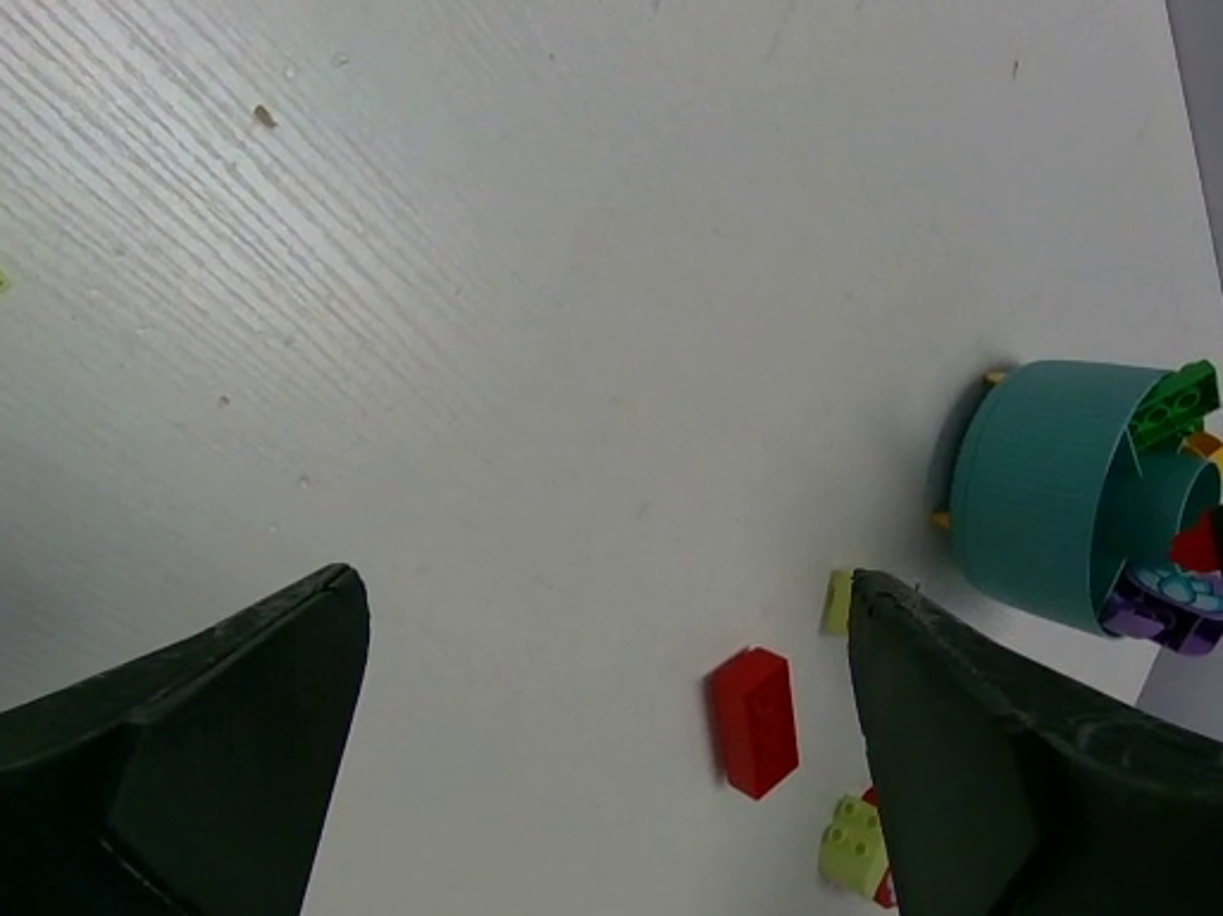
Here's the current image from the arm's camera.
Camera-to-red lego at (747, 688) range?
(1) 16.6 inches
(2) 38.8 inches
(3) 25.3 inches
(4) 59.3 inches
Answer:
(1)
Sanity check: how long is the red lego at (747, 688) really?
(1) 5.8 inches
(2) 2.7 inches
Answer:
(2)
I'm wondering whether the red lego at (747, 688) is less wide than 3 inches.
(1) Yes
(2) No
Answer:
(1)
